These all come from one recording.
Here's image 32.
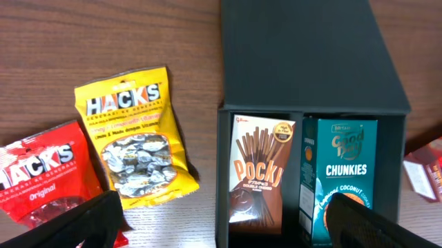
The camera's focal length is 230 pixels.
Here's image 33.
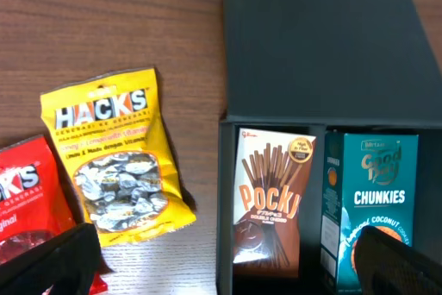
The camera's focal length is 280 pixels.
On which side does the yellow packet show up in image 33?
left
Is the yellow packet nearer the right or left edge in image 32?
left
